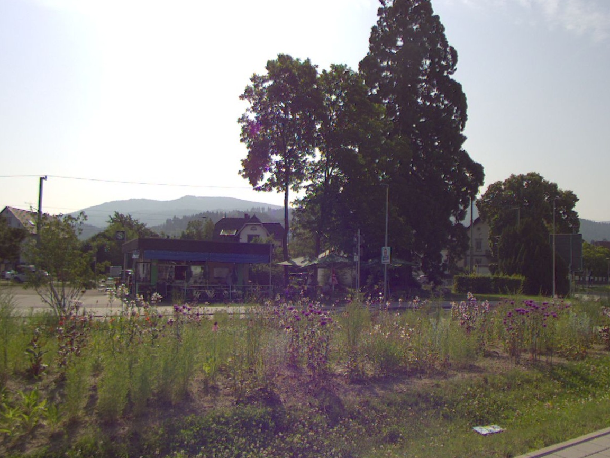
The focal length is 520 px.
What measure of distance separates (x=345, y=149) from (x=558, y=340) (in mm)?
26887

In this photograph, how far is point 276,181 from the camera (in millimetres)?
38245

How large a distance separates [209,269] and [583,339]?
27334 millimetres

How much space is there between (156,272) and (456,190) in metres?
28.4

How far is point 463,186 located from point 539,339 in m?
42.7

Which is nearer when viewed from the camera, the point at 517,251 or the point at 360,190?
the point at 360,190

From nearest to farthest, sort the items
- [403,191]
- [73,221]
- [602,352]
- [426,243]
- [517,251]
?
[602,352], [73,221], [403,191], [426,243], [517,251]

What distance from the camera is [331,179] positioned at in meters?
35.3

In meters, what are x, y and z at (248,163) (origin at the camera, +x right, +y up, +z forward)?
(-4.00, 4.38, 36.65)

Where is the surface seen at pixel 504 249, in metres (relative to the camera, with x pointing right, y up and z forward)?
(21.42, -2.16, 56.95)

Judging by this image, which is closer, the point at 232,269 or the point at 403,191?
the point at 232,269

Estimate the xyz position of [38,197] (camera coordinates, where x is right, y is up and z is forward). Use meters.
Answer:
(-25.85, 2.94, 49.50)

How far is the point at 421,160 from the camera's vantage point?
4646 centimetres

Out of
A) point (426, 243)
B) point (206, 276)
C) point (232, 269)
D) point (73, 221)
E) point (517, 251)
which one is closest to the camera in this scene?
point (73, 221)

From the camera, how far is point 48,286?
12.5 meters

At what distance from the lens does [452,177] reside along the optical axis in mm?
45315

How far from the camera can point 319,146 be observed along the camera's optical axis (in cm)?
4051

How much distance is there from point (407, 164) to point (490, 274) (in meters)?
13.2

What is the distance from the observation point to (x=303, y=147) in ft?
132

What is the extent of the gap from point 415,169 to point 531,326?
3986 centimetres

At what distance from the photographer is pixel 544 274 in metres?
53.3

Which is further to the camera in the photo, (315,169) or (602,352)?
(315,169)

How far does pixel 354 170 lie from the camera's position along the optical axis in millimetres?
35558
